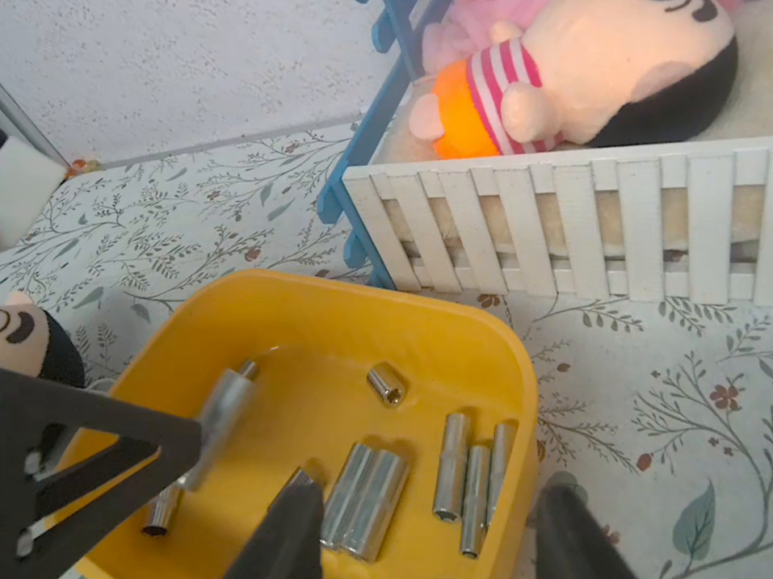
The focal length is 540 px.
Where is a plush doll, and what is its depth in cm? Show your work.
Location: (618, 69)
Opposite edges: (441, 71), (736, 48)
Size in the image = √((736 − 441)² + (71 − 48)²) = 296 px
Real size ≈ 16.0 cm
Distance = focal length × real size / size in the image = 540 × 16.0 / 296 = 29.2 cm
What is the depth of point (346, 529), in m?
0.272
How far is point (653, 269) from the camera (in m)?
0.301
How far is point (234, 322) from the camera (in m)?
0.376
